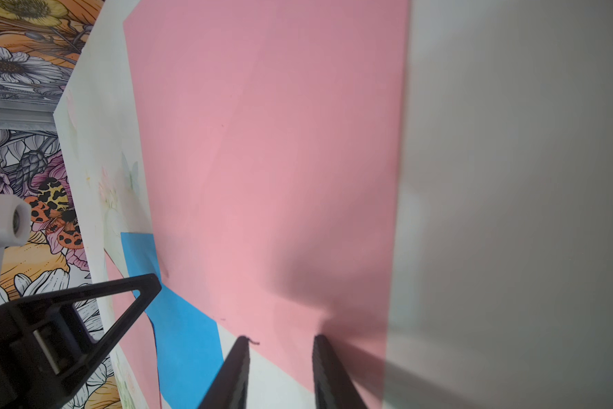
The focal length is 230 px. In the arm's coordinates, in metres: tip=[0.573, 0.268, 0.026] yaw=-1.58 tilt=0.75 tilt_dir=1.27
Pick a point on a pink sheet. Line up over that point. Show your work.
Pink sheet: at (267, 80)
Spot straight below the gripper: (301, 325)
Error right in the image ~ -0.015 m
Error up in the image ~ 0.095 m
Image right, in the arm's axes = (cos(yaw), sin(yaw)) = (cos(-1.58), sin(-1.58)) = (-0.009, -1.000)
Image up, in the arm's axes = (-sin(yaw), cos(yaw)) = (1.000, -0.009)
Move = error right * image right + error up * image up = -0.015 * (-0.009, -1.000) + 0.095 * (1.000, -0.009) = (0.095, 0.014) m
New position = tip + move = (0.573, 0.268) + (0.095, 0.014) = (0.668, 0.282) m
Length of the move = sqrt(0.095**2 + 0.014**2) = 0.096 m
Lined up already (within 0.02 m)? 0.096 >= 0.02, so no
